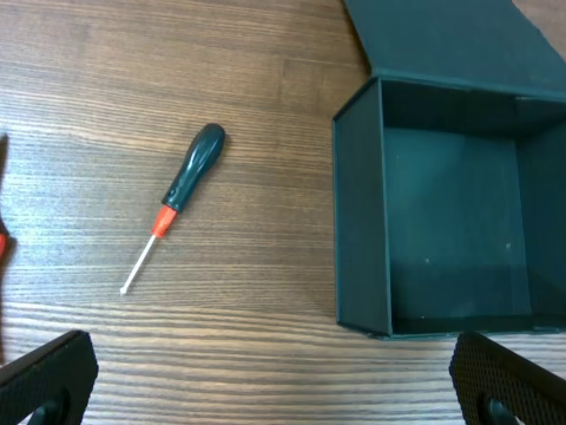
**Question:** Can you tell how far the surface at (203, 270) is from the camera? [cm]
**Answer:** About 29.7 centimeters.

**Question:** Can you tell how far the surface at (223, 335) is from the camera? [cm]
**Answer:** About 29.4 centimeters.

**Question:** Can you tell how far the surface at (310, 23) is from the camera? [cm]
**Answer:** About 35.4 centimeters.

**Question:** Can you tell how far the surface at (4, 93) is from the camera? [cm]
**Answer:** About 28.2 centimeters.

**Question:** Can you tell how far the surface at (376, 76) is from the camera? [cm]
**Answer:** About 26.8 centimeters.

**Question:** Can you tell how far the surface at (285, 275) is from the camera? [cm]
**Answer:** About 31.2 centimeters.

